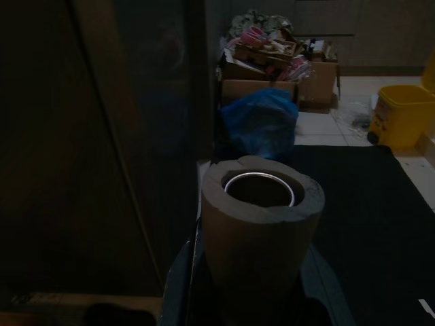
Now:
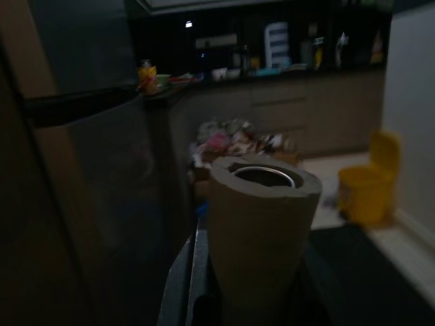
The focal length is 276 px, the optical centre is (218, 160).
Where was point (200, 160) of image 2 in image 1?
[231, 56]
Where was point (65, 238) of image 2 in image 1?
[95, 101]
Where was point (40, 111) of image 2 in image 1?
out of view
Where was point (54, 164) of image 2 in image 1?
[82, 3]
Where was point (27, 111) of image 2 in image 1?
out of view
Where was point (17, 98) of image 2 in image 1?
out of view
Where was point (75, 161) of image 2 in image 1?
[108, 3]
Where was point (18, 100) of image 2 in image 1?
out of view
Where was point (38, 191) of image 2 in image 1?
[64, 40]
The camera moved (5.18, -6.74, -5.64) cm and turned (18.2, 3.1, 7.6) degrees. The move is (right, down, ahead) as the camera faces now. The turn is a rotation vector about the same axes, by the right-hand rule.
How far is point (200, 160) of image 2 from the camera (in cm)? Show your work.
In image 1: (231, 56)
Lens distortion: small
Without the rotation = (231, 56) rotated by (-18.2, -3.1, -7.6) degrees = (208, 148)
Disparity in y = 148 - 160 = -12 px
Pixels from centre = 148 - 160 = -12 px
Depth = (focal length * move down - pixels from centre * move ahead) / disparity = (276 * (-6.74) - (-12) * (-5.64)) / (-12) = (-1860.24 - 67.68) / (-12) = -1927.92 / (-12) = 160.7 cm
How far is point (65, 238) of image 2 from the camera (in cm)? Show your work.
In image 1: (95, 101)
Lens distortion: small
Without the rotation = (95, 101) rotated by (-18.2, -3.1, -7.6) degrees = (77, 207)
Disparity in y = 207 - 238 = -31 px
Pixels from centre = 207 - 160 = 47 px
Depth = (focal length * move down - pixels from centre * move ahead) / disparity = (276 * (-6.74) - 47 * (-5.64)) / (-31) = (-1860.24 - (-265.08)) / (-31) = -1595.16 / (-31) = 51.5 cm
